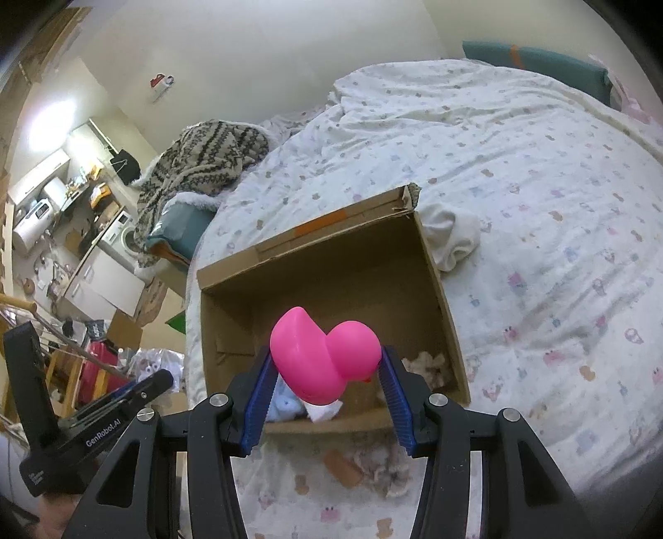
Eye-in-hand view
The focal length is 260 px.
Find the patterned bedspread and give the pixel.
(x=539, y=207)
